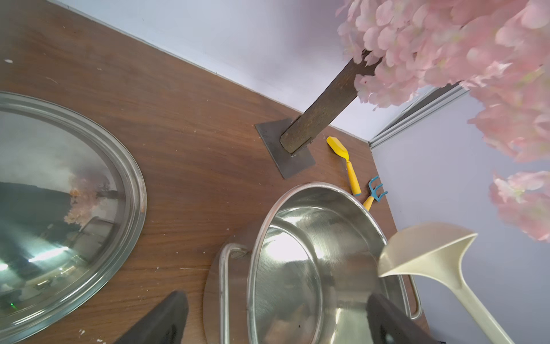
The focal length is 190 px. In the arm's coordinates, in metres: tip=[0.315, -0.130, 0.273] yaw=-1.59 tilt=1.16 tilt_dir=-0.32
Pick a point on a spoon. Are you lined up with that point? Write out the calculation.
Spoon: pixel (428, 253)
Spot straight below the gripper: (217, 302)
Error right in the image: about 0.174 m
Error up in the image: about 0.039 m
Image right, in the arm's axes = (cos(yaw), sin(yaw)) = (cos(-1.59), sin(-1.59)) = (-0.019, -1.000)
Image up, in the arm's axes = (-sin(yaw), cos(yaw)) = (1.000, -0.019)
Move = error right * image right + error up * image up = 0.174 * (-0.019, -1.000) + 0.039 * (1.000, -0.019) = (0.036, -0.175) m
New position = tip + move = (0.315, -0.130) + (0.036, -0.175) = (0.351, -0.305) m
Distance to move = sqrt(0.036^2 + (-0.175)^2) = 0.179 m
Lined up (within 0.02 m)? 0.179 >= 0.02, so no
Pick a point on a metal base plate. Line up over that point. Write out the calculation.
Metal base plate: pixel (293, 164)
Spot straight below the gripper: (217, 302)
Error right in the image: about 0.201 m
Error up in the image: about 0.306 m
Image right, in the arm's axes = (cos(yaw), sin(yaw)) = (cos(-1.59), sin(-1.59)) = (-0.019, -1.000)
Image up, in the arm's axes = (-sin(yaw), cos(yaw)) = (1.000, -0.019)
Move = error right * image right + error up * image up = 0.201 * (-0.019, -1.000) + 0.306 * (1.000, -0.019) = (0.302, -0.207) m
New position = tip + move = (0.315, -0.130) + (0.302, -0.207) = (0.617, -0.337) m
Distance to move = sqrt(0.302^2 + (-0.207)^2) = 0.366 m
Lined up before the move (within 0.02 m)? 0.366 >= 0.02, so no
